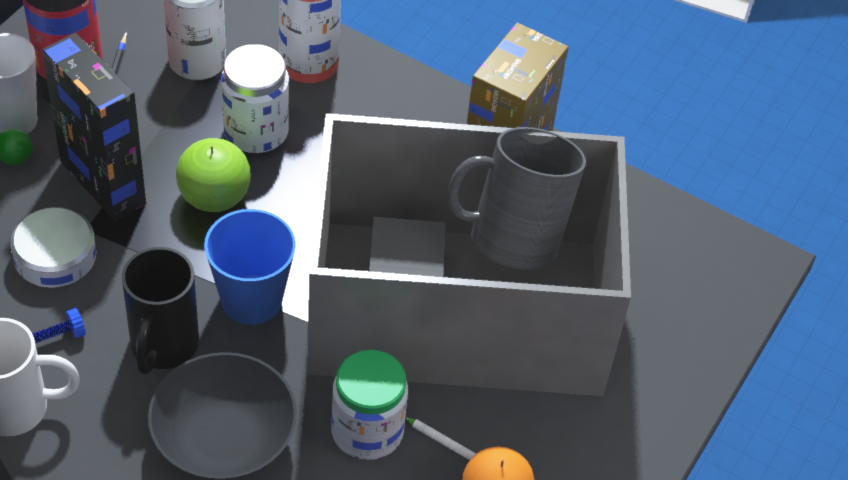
The distance from the camera to the jar near (x=255, y=98) is 5.8 feet.
The distance from the camera to the mug near (x=163, y=322) is 5.2 feet.
The distance from the camera to the cup near (x=250, y=257) is 5.6 feet.
The distance from the camera to the spot at (x=217, y=393) is 5.3 feet.
The distance from the camera to the spot at (x=544, y=241) is 5.3 feet.
The distance from the camera to the spot at (x=837, y=25) is 10.7 feet.
The camera depth at the spot at (x=521, y=259) is 5.3 feet.
Of the two, the spot at (x=301, y=17) and the spot at (x=407, y=318), the farther is the spot at (x=301, y=17).
